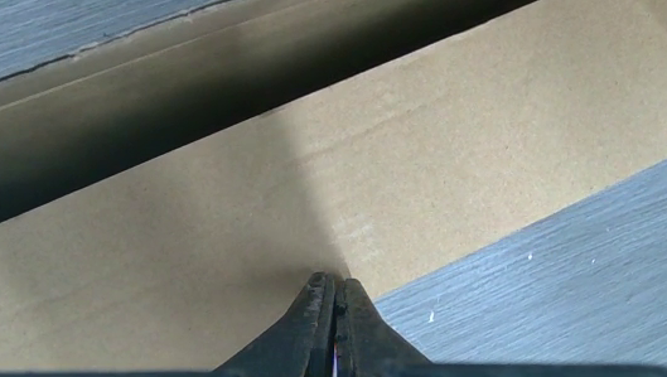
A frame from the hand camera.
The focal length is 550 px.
Query: In this picture, how far from the camera is the long cardboard panel at (x=337, y=182)? [centimeters] Roughly is fine.
Result: about 15 centimeters
Query: Report the point-to-point distance between the point at (x=463, y=111) and the long cardboard panel at (x=337, y=182). [centimeters] Roughly is fine.
Result: about 4 centimeters
Query: Farther one, the point at (x=472, y=288) or the point at (x=454, y=155)?
Result: the point at (x=472, y=288)
Query: When you look at this picture and think about how far things are from the camera, which would you say is nearer, the point at (x=526, y=267) or the point at (x=463, y=111)?
Result: the point at (x=463, y=111)
Query: What's the depth to the point at (x=165, y=285)? [centimeters] Roughly is fine.
Result: about 14 centimeters
Query: Tell me the distance between the camera and the point at (x=220, y=150). [centimeters] Roughly is fine.
Result: about 14 centimeters
Query: Find the distance between the point at (x=309, y=227) and the camera. [centimeters] Roughly is fine.
Result: about 15 centimeters
